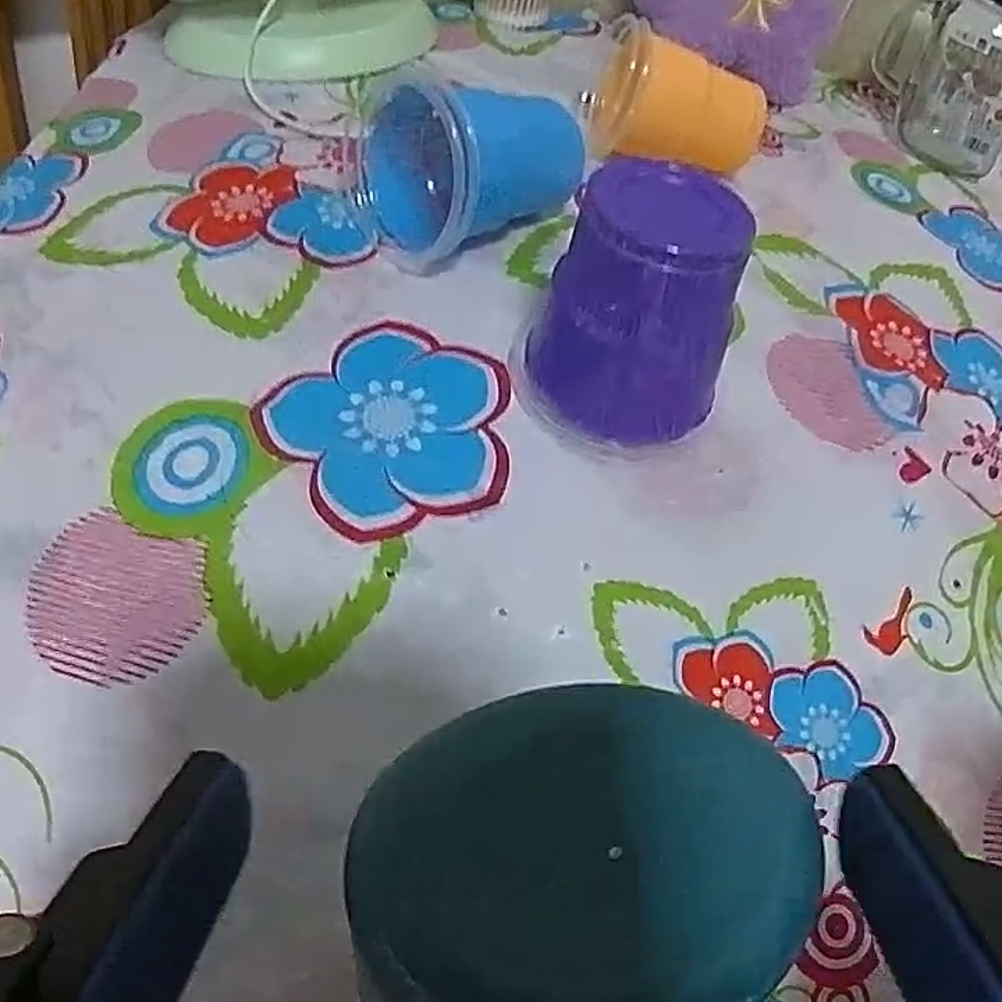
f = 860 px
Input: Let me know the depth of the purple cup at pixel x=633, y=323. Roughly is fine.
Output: 249 millimeters
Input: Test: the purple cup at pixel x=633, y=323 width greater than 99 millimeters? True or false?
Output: false
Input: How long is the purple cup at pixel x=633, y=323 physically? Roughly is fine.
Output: 94 millimeters
